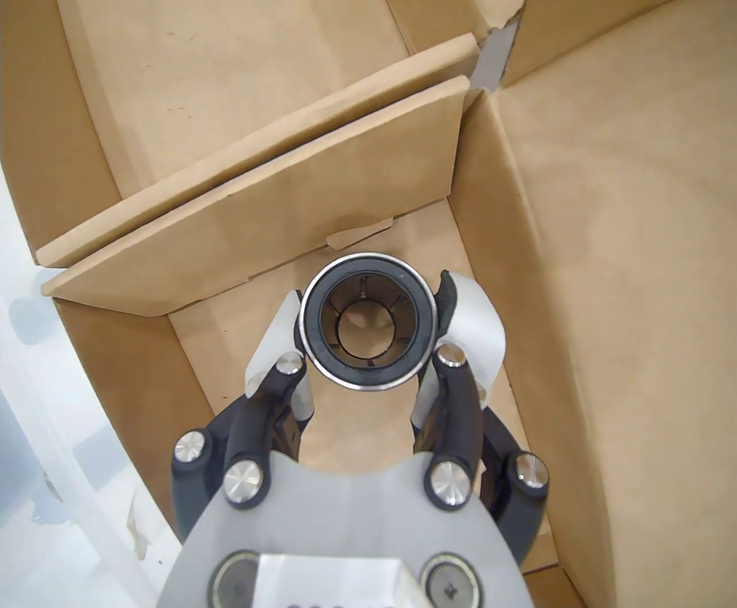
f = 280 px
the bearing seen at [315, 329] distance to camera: 9.6 centimeters
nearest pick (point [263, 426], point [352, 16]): point [263, 426]
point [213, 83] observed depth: 15.6 centimeters
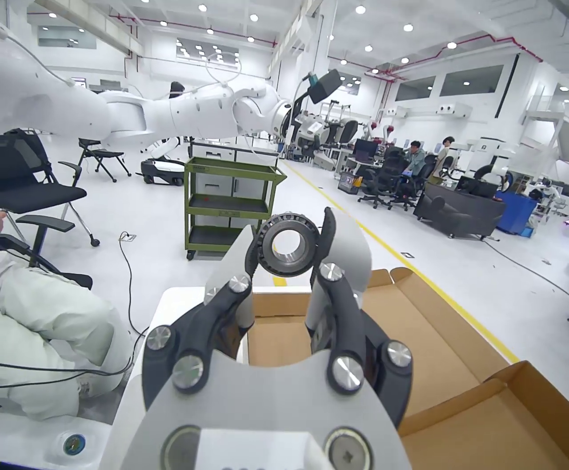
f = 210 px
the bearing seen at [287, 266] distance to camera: 12.3 centimeters
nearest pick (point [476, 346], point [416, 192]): point [476, 346]
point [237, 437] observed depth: 4.4 centimeters
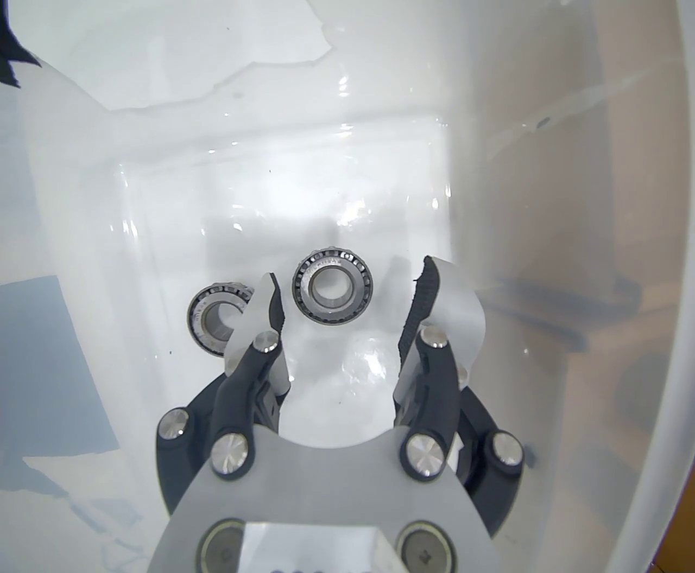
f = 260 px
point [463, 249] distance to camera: 13.3 centimeters
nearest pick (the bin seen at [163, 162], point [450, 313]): point [450, 313]
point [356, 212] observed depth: 13.1 centimeters
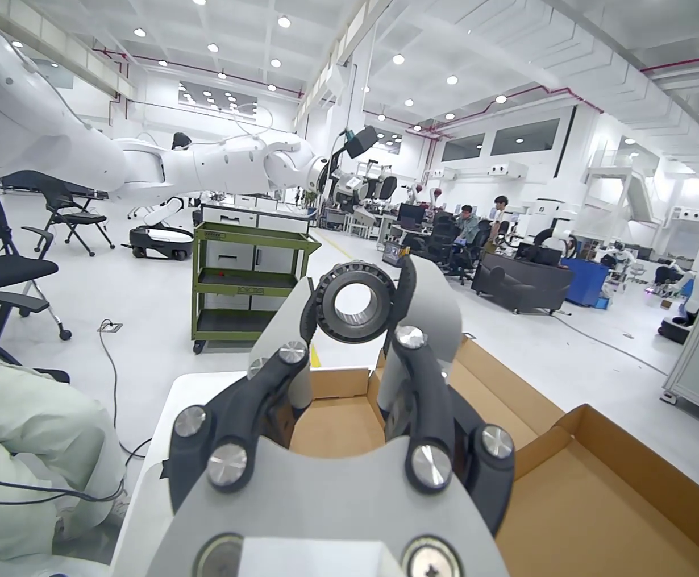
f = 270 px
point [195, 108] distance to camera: 534.8 centimeters
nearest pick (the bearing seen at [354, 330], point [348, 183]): the bearing seen at [354, 330]
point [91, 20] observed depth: 363.6 centimeters
